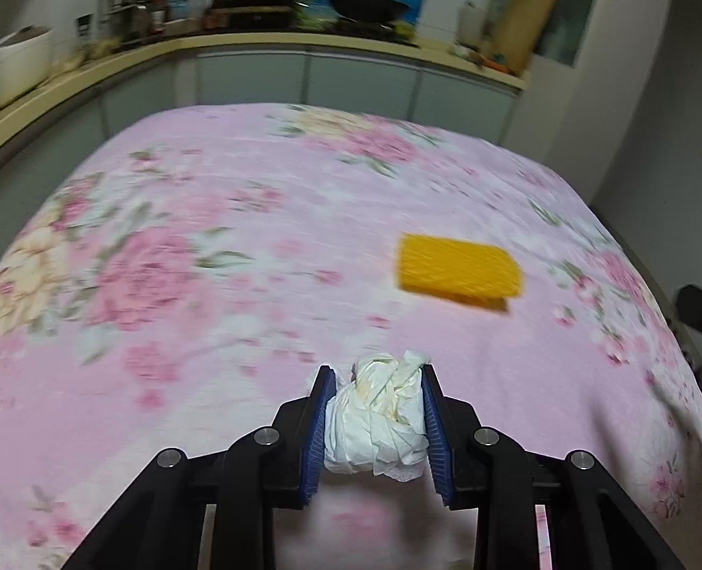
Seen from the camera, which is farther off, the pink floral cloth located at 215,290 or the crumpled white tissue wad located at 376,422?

pink floral cloth

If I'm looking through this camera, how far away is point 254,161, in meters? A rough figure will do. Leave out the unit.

0.28

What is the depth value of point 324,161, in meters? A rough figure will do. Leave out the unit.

0.29

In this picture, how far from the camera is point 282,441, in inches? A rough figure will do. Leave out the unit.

3

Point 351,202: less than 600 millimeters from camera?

yes

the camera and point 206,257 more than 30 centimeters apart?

no

